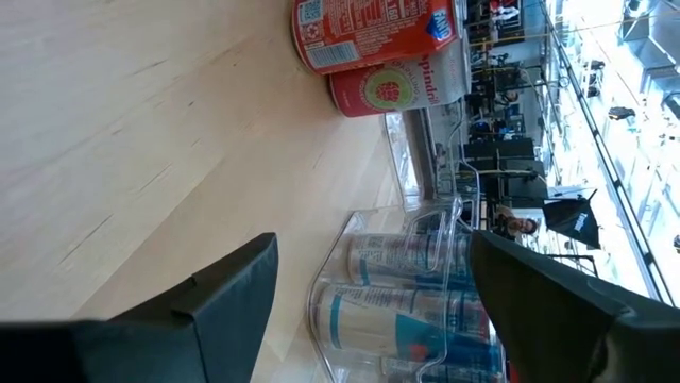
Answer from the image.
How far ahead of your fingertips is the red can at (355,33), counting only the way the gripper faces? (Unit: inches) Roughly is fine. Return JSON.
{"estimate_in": 7}

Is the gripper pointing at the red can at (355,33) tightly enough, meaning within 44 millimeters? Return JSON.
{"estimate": false}

